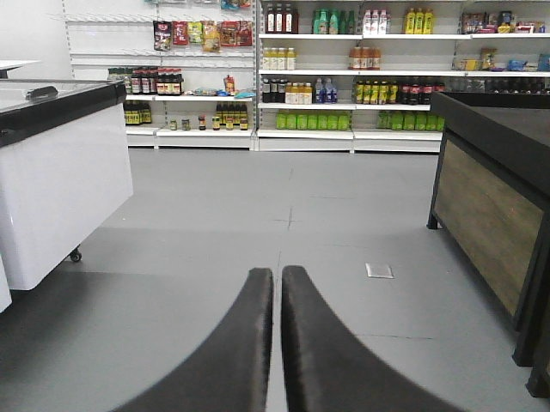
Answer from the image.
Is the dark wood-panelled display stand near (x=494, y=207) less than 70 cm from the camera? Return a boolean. False
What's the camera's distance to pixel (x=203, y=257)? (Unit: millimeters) 2085 mm
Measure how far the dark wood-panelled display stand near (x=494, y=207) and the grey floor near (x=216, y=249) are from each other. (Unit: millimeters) 1273 mm
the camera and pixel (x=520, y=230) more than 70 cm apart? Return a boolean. True
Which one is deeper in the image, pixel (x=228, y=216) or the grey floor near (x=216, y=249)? Pixel (x=228, y=216)
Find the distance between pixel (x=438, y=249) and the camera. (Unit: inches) 85.6 in
